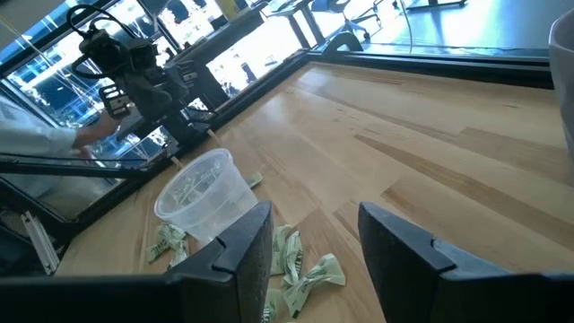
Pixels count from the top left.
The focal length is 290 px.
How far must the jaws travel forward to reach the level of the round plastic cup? 156mm
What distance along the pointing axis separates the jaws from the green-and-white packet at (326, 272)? 98mm
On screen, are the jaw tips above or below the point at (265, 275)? Above
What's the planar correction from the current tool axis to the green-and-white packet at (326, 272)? Right by 20mm / down by 114mm
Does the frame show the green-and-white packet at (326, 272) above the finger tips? No
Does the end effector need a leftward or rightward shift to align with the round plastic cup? Left
